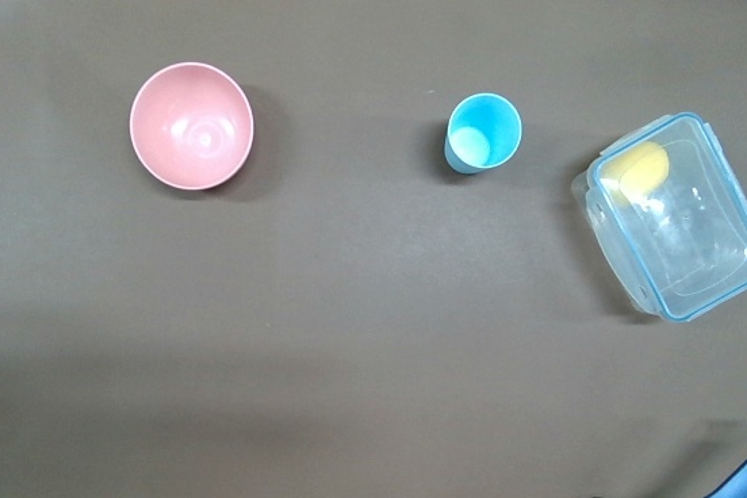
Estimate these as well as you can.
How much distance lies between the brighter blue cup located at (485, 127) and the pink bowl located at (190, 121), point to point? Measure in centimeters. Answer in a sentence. The real-world distance between the brighter blue cup located at (485, 127) and the pink bowl located at (190, 121) is approximately 33.7 cm.
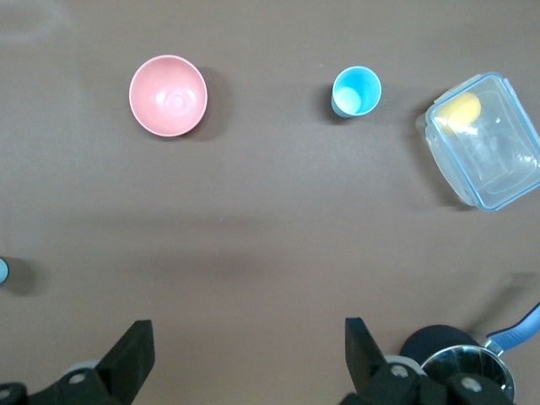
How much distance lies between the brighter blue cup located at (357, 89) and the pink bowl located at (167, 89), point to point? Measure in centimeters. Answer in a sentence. The real-world distance between the brighter blue cup located at (357, 89) and the pink bowl located at (167, 89) is approximately 33.7 cm.
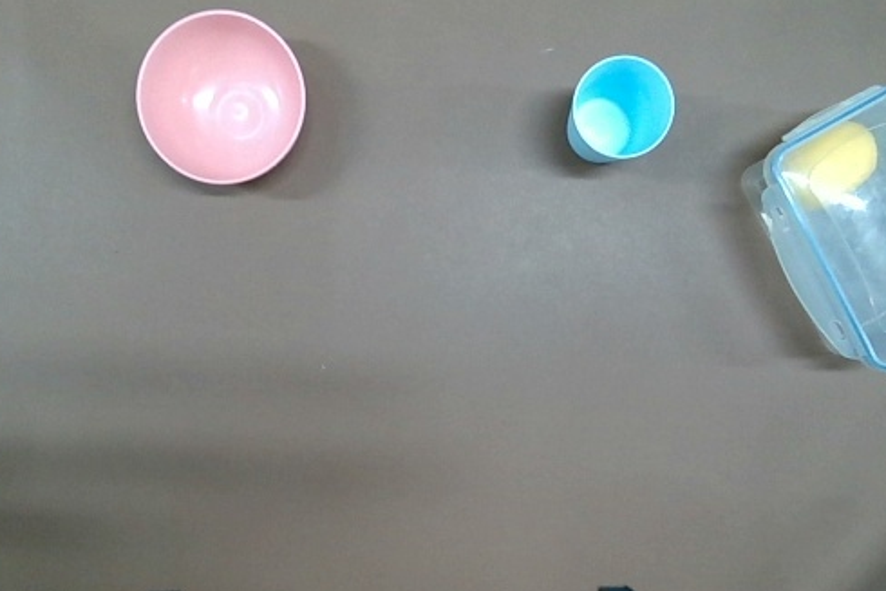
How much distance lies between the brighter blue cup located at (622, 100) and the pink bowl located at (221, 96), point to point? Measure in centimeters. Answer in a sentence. The real-world distance between the brighter blue cup located at (622, 100) and the pink bowl located at (221, 96) is approximately 33.5 cm.
